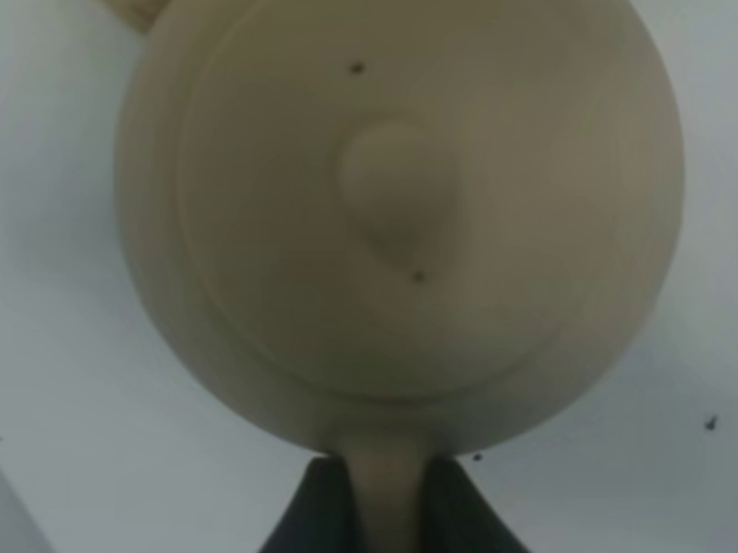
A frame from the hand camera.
[request] Camera-to-pixel column 5, row 427 range in cm? No need to be exact. Return JSON.
[reply] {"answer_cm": 29}
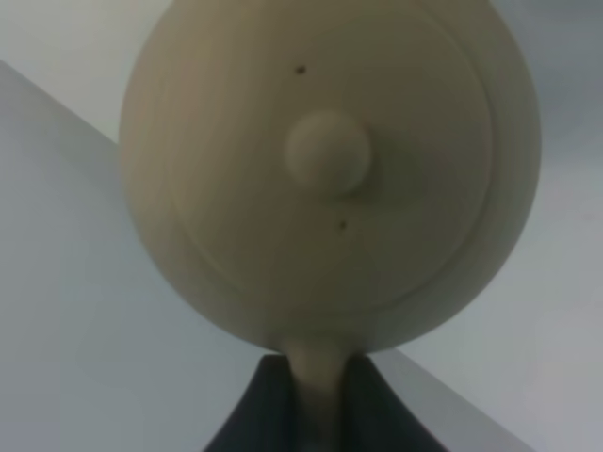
[request] Camera-to-pixel column 588, row 321 range in cm? No need to be exact. Return JSON.
[reply] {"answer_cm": 26}
